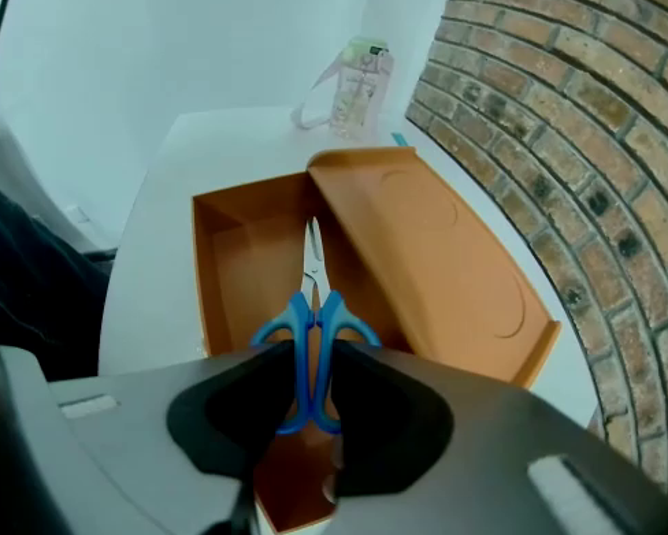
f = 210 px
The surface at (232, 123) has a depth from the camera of 12.3 inches.
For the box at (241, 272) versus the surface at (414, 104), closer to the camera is the box at (241, 272).
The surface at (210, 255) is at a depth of 6.6 inches.
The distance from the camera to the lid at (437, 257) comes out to 6.0 inches.
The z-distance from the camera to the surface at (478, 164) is 14.2 inches.
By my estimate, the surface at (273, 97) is 14.5 inches from the camera.
